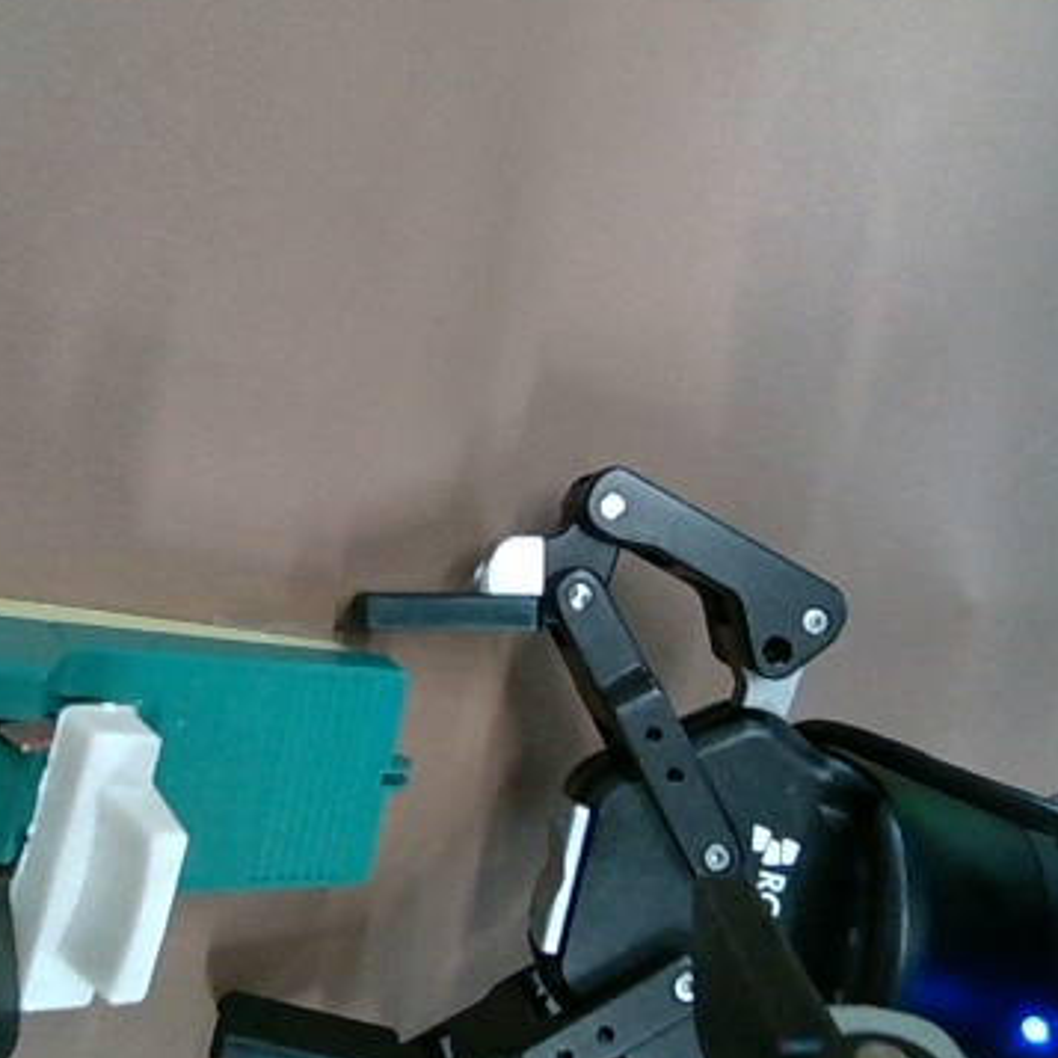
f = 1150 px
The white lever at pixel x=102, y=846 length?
About 39 millimetres
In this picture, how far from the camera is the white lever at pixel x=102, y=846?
About 152 millimetres
